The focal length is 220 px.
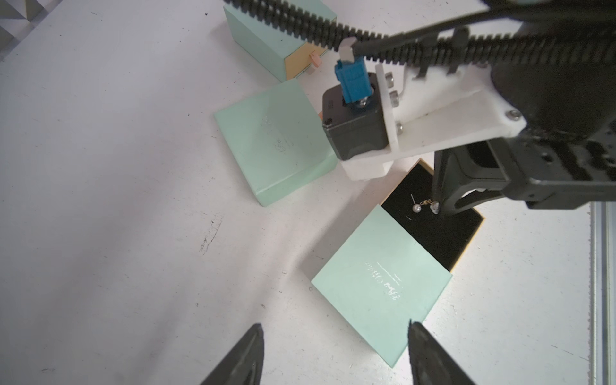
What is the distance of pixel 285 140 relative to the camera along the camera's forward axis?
0.203 metres

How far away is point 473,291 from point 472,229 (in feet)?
0.199

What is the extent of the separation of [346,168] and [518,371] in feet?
0.866

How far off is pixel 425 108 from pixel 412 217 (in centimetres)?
13.4

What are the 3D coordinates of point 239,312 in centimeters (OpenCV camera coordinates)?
(-7.0, 9.7, 19.5)

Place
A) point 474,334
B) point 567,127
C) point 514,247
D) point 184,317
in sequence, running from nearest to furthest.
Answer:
point 567,127 → point 184,317 → point 474,334 → point 514,247

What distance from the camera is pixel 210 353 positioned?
0.185 meters

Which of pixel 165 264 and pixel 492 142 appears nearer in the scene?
pixel 492 142

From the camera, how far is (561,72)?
84 mm

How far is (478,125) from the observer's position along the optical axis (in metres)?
0.095

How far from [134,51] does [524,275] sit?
1.641ft

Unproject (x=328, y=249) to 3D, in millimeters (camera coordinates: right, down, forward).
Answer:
(11, 48, 217)

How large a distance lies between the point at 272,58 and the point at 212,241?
0.191 m

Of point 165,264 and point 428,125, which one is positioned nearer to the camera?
point 428,125

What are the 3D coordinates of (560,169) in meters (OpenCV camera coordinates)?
(0.104, -0.012, 0.092)

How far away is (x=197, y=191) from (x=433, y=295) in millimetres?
240

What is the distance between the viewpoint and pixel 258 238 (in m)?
0.212

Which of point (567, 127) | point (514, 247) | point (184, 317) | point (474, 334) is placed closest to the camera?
point (567, 127)

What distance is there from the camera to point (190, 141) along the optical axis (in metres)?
0.230

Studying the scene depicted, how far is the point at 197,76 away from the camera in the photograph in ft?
0.822

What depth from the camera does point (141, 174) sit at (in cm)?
21.7

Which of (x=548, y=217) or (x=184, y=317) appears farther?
(x=548, y=217)

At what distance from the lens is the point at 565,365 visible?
0.215 meters
